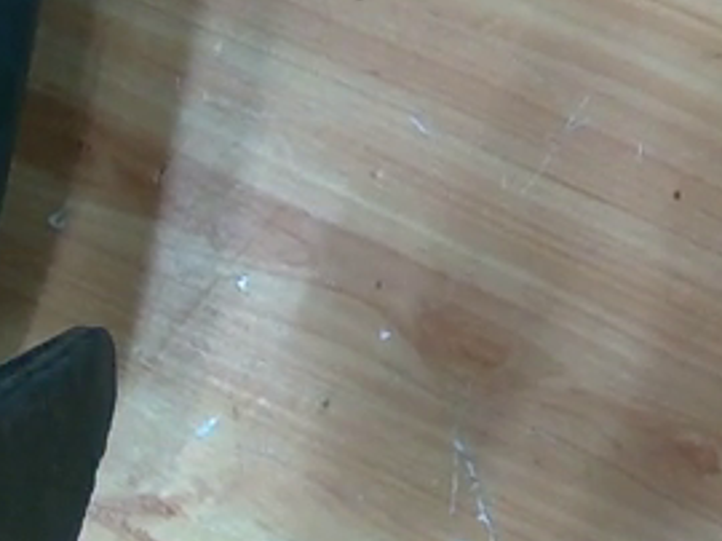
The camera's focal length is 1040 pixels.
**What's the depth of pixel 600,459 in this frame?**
Roughly 0.196 m from the viewpoint.

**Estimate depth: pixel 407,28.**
Approximately 0.196 m.

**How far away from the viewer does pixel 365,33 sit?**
Depth: 0.198 m.

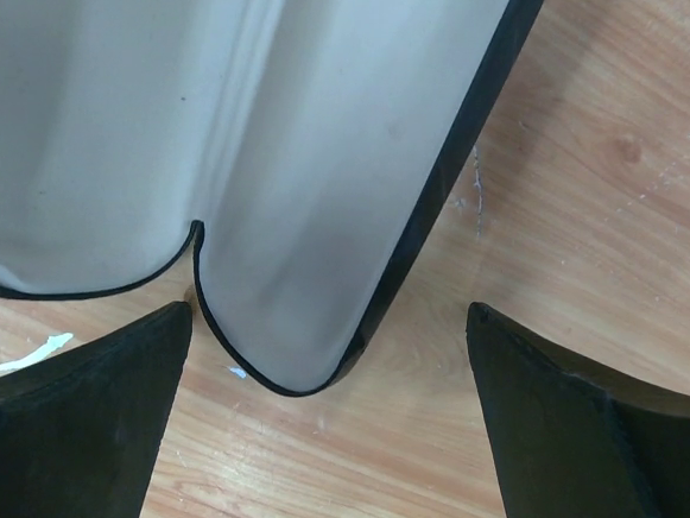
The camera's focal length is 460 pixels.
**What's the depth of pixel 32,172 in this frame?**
Roughly 0.129 m from the viewpoint.

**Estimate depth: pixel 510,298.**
Approximately 0.149 m.

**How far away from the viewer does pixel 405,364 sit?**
Depth: 0.160 m.

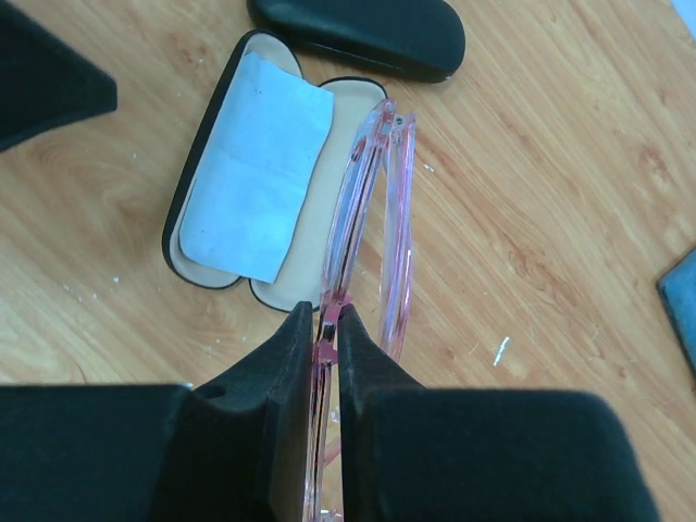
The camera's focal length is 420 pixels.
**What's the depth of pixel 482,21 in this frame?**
Roughly 0.356 m from the viewpoint.

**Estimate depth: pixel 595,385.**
Approximately 0.368 m.

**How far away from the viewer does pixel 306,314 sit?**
Depth: 0.129 m.

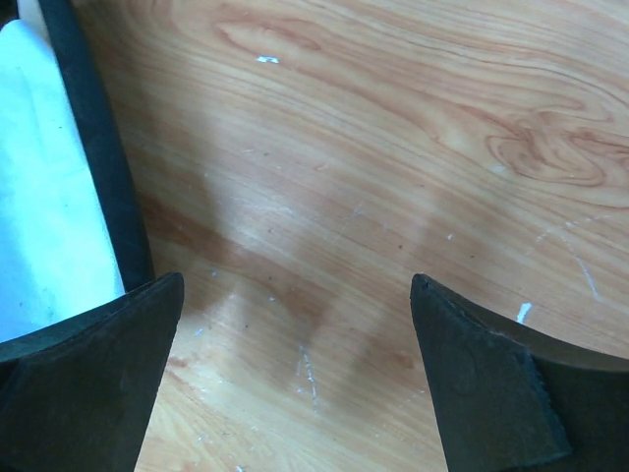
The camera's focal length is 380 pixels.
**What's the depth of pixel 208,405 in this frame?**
Roughly 0.182 m from the viewpoint.

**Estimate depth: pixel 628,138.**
Approximately 0.144 m.

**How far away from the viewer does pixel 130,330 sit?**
Depth: 0.107 m.

